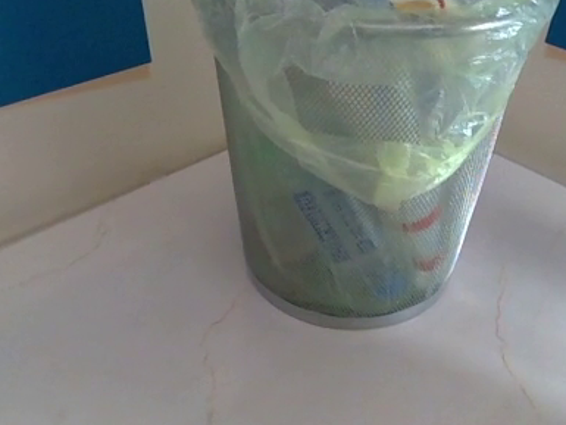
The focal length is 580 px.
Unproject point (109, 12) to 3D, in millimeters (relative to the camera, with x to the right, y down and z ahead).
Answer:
(-174, -201, 610)

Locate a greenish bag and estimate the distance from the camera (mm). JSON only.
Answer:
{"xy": [356, 136], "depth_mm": 378}

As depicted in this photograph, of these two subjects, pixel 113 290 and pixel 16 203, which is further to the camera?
pixel 16 203

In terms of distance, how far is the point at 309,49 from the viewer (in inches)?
13.43

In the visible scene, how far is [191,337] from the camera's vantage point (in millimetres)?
512

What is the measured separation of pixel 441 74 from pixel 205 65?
42.2cm

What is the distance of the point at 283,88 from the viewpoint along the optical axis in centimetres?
36.4

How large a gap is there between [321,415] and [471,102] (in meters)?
0.260

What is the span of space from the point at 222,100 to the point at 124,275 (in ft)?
0.718

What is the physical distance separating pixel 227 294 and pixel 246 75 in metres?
0.243

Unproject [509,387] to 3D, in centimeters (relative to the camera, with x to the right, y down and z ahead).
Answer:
(18.9, 14.6, 46.1)

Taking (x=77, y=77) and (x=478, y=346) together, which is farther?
(x=77, y=77)

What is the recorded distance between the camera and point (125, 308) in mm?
544

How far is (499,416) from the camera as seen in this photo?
439 mm

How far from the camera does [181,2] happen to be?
25.88 inches

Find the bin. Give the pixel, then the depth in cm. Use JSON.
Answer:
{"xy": [353, 178], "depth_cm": 39.6}

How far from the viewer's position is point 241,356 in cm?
49.4

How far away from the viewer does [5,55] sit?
56.4 cm

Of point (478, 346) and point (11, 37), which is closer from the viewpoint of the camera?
point (478, 346)
